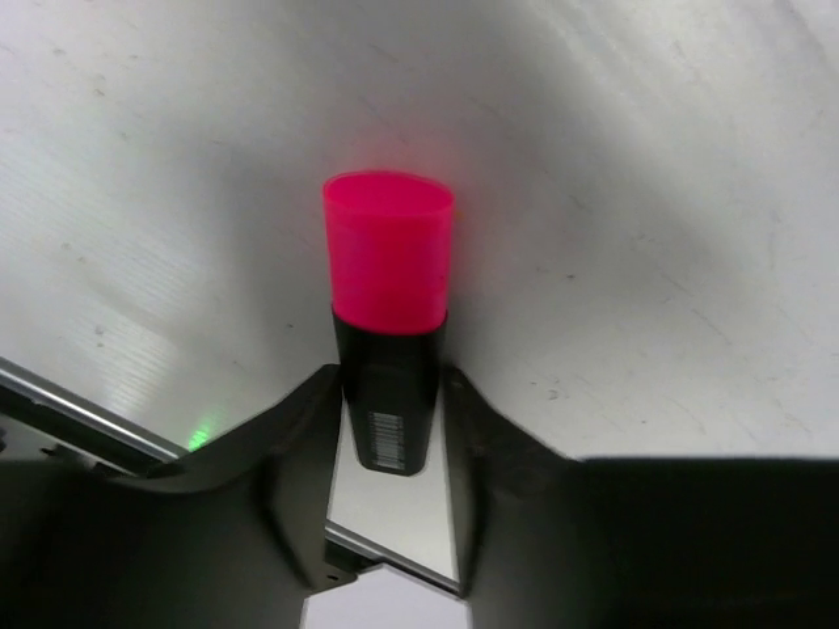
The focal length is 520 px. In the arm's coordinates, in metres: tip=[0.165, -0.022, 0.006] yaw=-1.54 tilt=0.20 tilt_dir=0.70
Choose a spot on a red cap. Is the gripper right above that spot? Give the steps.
Red cap: pixel (387, 262)
Where the gripper would land: (391, 377)
Offset right in the picture ~ 0.003 m
Offset up in the picture ~ 0.052 m
Picture right, in the arm's axes = (cos(yaw), sin(yaw)) = (cos(-1.54), sin(-1.54)) = (0.031, -1.000)
Picture up, in the arm's axes = (-sin(yaw), cos(yaw)) = (1.000, 0.031)
Move = offset right * picture right + offset up * picture up = 0.003 * (0.031, -1.000) + 0.052 * (1.000, 0.031) = (0.052, -0.001) m
New position = tip + move = (0.165, -0.022) + (0.052, -0.001) = (0.217, -0.023) m
Length of the move = sqrt(0.052**2 + (-0.001)**2) = 0.052 m
Lined up (within 0.02 m)? 0.052 >= 0.02, so no
